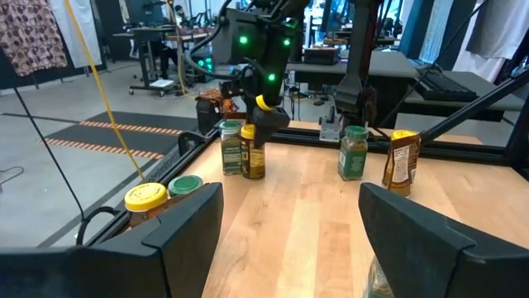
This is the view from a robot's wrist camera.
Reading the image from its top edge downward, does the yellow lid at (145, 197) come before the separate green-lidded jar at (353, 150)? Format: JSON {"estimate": "no"}
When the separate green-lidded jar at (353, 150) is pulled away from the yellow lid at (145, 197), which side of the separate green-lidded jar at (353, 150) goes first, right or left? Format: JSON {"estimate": "right"}
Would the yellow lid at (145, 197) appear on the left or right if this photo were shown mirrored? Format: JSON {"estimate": "right"}
